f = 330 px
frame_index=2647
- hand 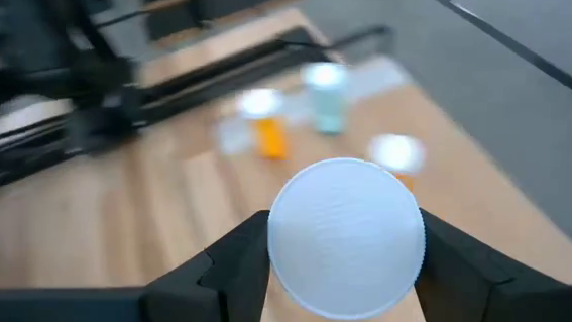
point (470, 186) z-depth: 24.2 centimetres.
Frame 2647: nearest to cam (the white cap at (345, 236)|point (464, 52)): The white cap at (345, 236).
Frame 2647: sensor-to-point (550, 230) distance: 21.3 centimetres.
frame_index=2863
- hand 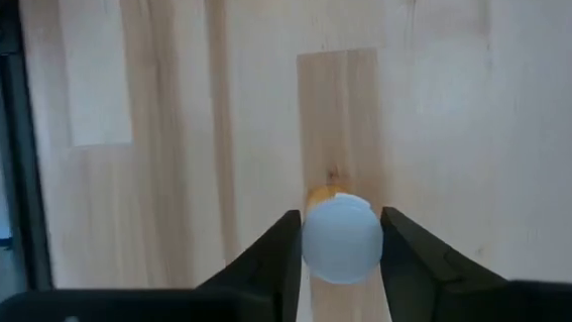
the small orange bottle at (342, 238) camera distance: 9.7 centimetres.
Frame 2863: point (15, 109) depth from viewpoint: 18.1 centimetres.
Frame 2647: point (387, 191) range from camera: 9.1 centimetres.
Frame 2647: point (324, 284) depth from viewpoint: 8.8 centimetres.
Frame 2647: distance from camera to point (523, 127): 146.7 centimetres.
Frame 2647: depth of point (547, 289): 5.4 centimetres.
